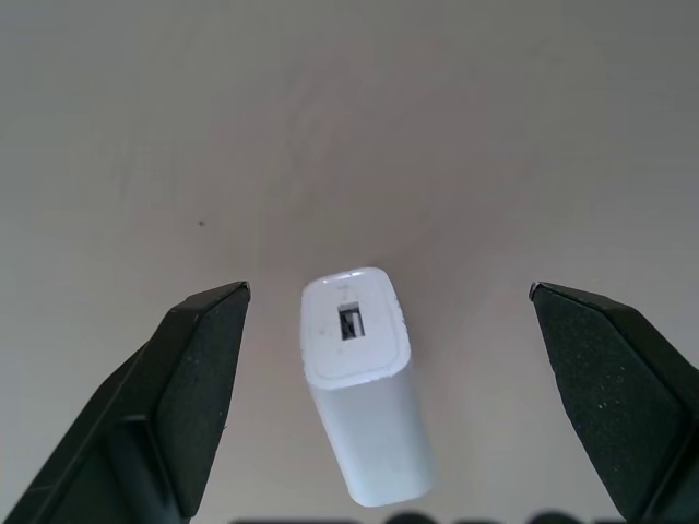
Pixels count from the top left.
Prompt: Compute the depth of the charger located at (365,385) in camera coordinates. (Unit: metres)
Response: 0.091 m

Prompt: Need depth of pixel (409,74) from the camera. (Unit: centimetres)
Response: 9.5 cm

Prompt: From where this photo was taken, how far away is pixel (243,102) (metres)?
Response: 0.095 m

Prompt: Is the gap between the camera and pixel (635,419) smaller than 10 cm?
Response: yes

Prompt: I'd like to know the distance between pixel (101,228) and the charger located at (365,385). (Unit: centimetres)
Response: 7.8 cm

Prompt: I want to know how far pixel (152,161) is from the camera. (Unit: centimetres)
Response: 10.1 cm

